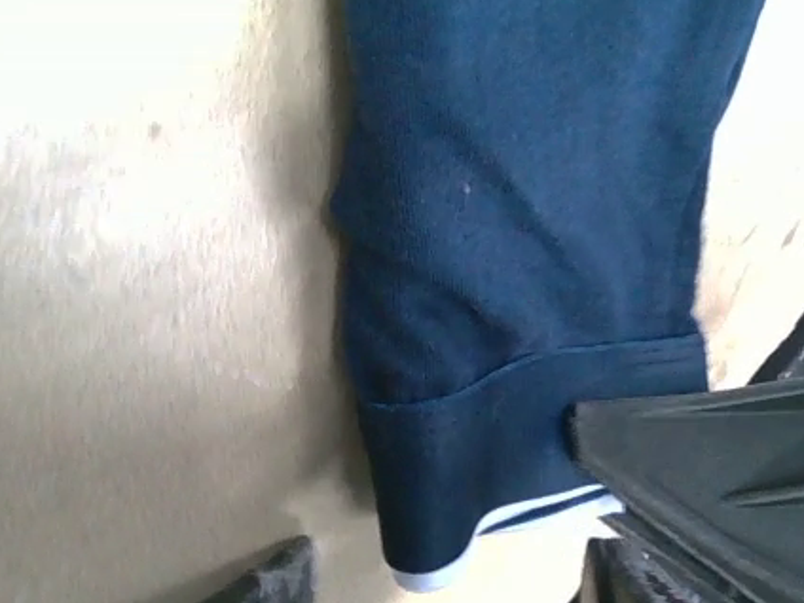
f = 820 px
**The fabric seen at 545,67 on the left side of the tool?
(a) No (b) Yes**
(a) No

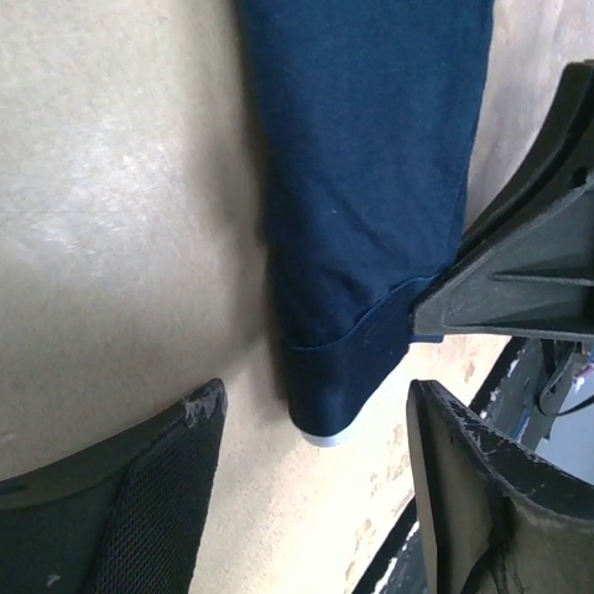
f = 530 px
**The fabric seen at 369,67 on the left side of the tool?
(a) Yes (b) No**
(b) No

